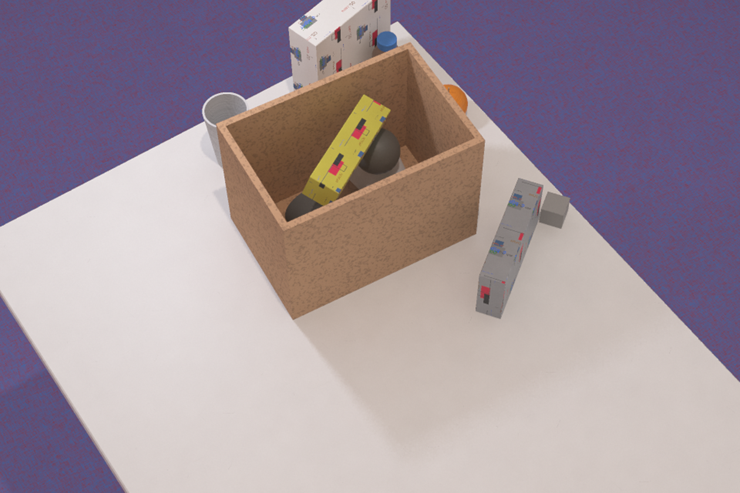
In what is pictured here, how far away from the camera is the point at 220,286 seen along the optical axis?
1994mm

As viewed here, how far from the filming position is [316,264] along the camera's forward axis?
1.881 m

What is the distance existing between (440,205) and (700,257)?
4.111 feet

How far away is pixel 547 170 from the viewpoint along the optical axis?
3.151 m

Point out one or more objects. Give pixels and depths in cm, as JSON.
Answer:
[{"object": "ball", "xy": [381, 153], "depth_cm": 194.8}, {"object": "block", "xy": [554, 209], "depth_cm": 202.2}]

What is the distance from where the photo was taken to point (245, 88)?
329.4 cm

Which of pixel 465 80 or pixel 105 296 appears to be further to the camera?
pixel 465 80

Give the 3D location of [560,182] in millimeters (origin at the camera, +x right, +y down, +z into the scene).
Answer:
(425, -144, 3133)

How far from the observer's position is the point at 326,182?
5.972ft

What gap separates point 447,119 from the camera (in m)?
1.925

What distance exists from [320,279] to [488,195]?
31.8cm

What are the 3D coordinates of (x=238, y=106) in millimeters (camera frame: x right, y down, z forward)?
(-193, -205, 2059)

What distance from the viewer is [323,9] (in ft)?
6.705

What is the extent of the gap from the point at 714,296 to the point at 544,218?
104.8 cm

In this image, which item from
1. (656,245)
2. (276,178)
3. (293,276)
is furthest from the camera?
(656,245)

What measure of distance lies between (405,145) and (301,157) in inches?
7.51

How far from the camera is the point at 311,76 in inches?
81.66
